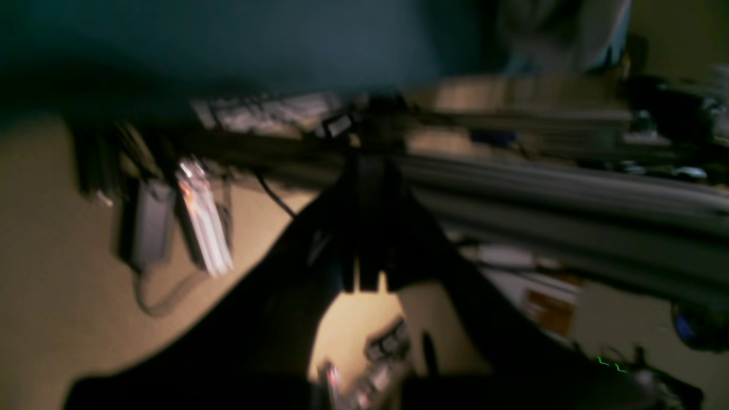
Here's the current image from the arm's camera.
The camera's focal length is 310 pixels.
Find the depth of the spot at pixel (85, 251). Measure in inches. About 25.3 inches.
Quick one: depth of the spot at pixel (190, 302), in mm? About 844 millimeters.
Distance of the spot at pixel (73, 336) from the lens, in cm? About 65.7 centimeters.
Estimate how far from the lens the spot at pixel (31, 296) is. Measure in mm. About 592 millimeters.
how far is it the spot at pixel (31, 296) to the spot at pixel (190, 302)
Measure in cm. About 31.6 centimeters.
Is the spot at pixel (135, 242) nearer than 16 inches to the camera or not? No.
